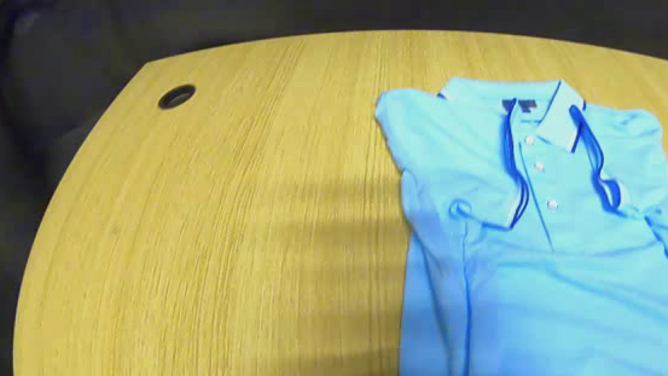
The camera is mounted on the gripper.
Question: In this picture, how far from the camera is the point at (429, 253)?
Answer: 27.4 cm

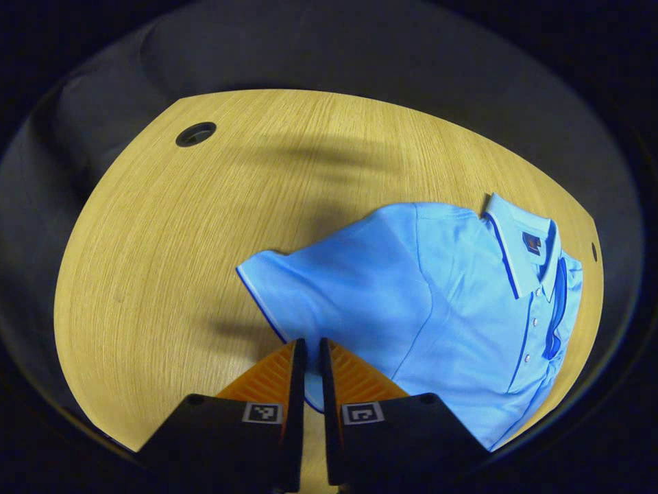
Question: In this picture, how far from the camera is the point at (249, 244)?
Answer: 15.6 cm

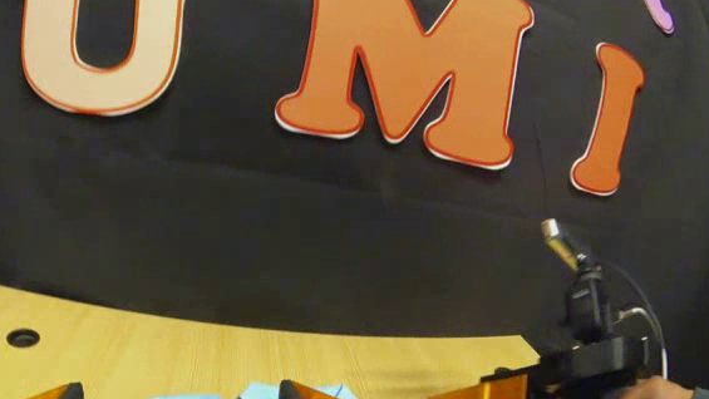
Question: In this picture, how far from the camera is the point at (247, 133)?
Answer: 52.5 cm

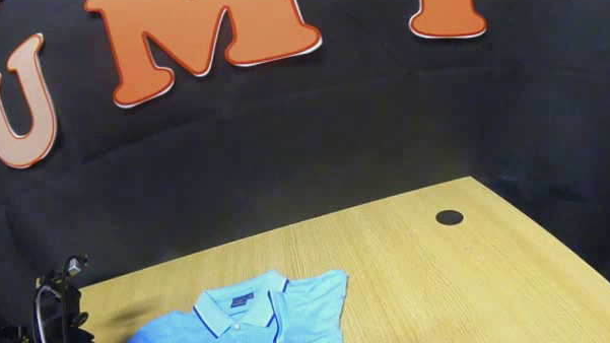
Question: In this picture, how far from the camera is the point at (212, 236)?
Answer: 65.7 cm

